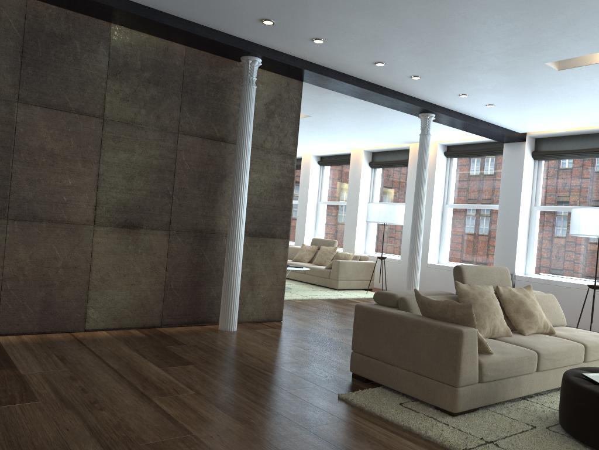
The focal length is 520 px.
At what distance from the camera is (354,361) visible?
4.06 m

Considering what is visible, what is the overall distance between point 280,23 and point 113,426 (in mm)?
3630

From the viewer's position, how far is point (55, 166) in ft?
15.2

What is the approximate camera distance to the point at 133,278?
16.8 ft

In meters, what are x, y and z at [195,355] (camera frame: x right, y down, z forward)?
(-0.88, 1.10, 4.38)

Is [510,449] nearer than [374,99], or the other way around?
[510,449]

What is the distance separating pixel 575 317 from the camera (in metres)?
7.78

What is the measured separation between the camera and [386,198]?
11490 millimetres

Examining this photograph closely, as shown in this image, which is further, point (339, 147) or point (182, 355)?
point (339, 147)

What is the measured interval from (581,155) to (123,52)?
22.6 ft

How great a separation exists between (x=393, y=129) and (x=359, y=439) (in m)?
6.92

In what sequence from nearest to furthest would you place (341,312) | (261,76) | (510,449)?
(510,449) → (261,76) → (341,312)

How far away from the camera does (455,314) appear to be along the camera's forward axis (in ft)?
11.4

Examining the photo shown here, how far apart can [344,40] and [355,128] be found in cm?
429

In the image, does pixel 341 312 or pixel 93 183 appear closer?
pixel 93 183

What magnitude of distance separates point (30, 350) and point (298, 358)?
218 cm

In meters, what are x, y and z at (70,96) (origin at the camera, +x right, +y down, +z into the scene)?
(-2.07, -1.15, 4.68)

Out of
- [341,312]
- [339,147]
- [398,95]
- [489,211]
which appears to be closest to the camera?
[398,95]

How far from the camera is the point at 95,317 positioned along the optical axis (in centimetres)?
491

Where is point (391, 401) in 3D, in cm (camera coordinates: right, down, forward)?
(63, 121, 355)

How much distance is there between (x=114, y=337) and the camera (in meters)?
4.77

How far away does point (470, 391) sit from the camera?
134 inches

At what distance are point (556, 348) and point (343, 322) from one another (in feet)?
9.41
